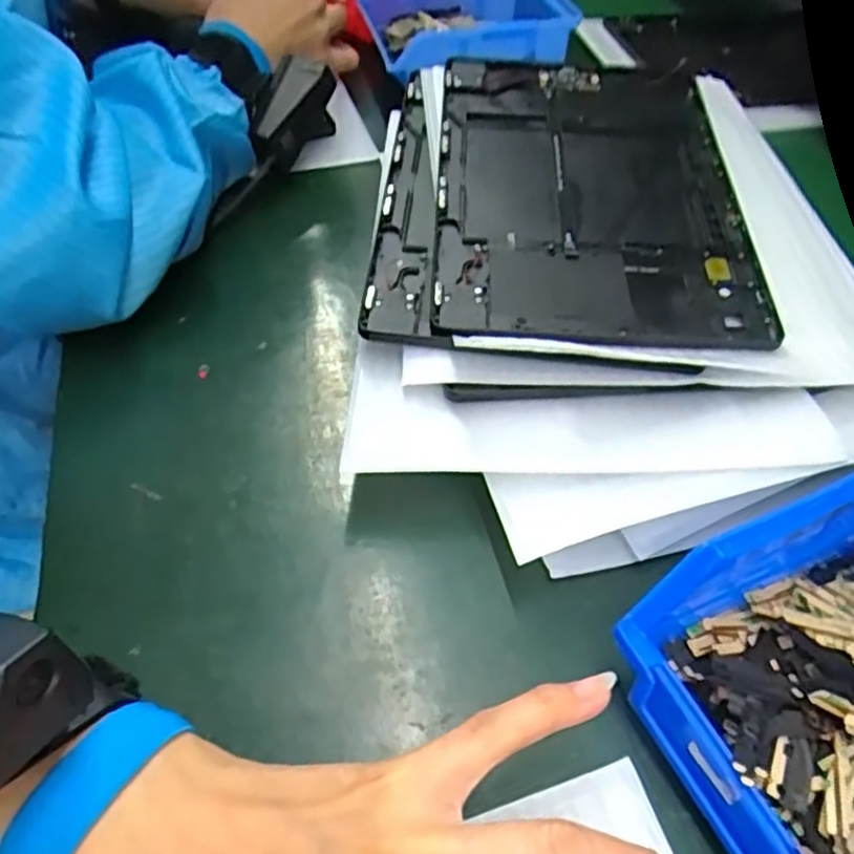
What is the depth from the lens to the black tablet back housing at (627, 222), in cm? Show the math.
Edge pixels: (430, 319), (780, 321)
True size parallel to the image plane ≈ 18.7 cm
Size in pixels = √((780 − 430)² + (321 − 319)²) = 350 px
Focal length ≈ 740 px
Distance = focal length × true size / size in pixels = 740 × 18.7 / 350 = 39.5 cm
